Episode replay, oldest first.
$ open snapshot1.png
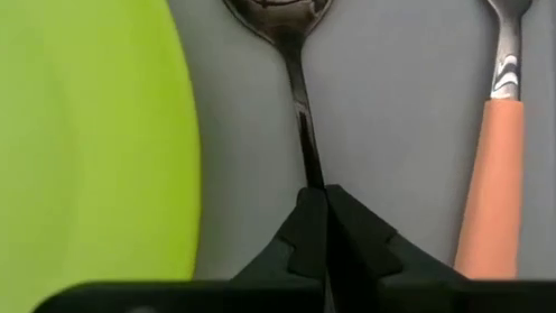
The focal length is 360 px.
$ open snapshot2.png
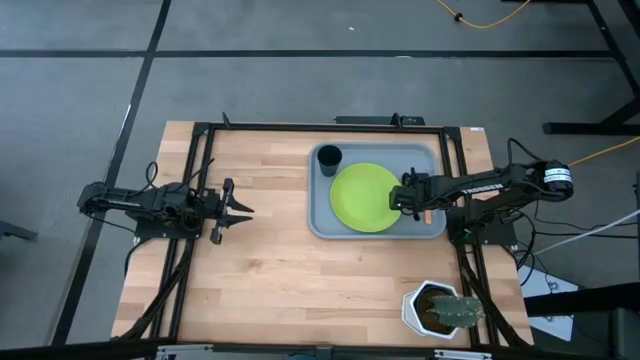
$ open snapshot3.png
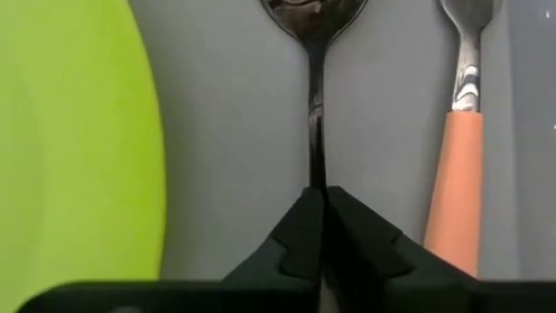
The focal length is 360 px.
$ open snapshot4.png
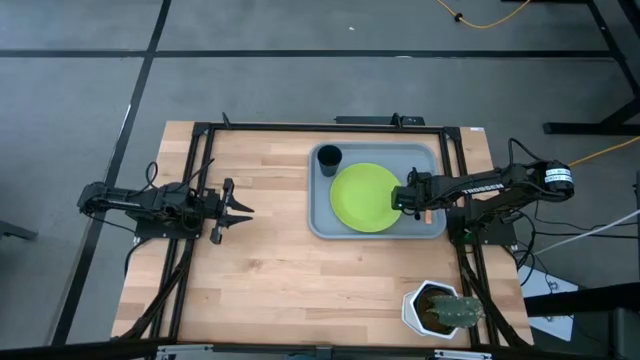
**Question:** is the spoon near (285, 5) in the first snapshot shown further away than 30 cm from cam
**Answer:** No

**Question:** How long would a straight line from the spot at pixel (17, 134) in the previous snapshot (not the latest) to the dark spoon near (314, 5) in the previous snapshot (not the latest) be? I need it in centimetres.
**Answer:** 10.1

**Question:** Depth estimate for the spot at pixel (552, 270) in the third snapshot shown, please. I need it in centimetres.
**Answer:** 10.9

